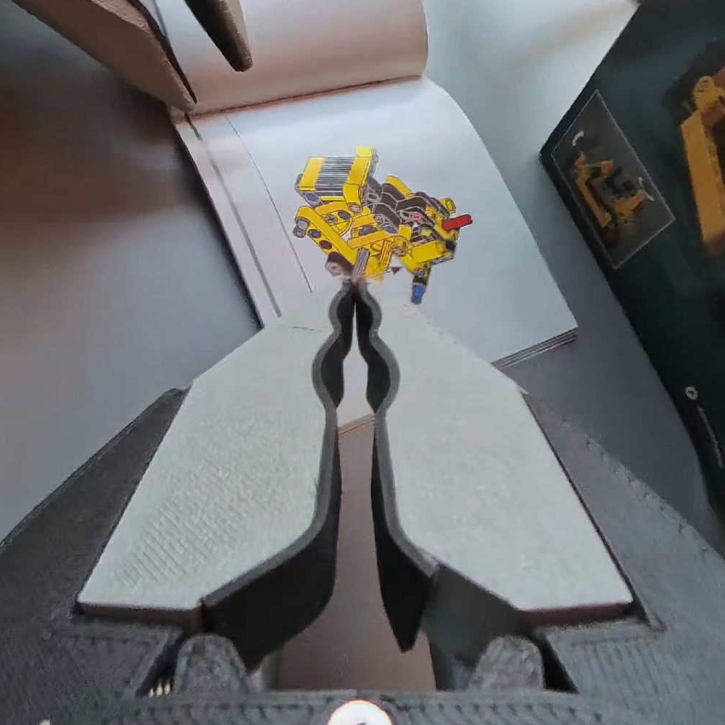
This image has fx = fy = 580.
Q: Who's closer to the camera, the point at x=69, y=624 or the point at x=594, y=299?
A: The point at x=69, y=624
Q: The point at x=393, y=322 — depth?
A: 118 millimeters
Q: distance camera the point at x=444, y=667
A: 155 millimeters
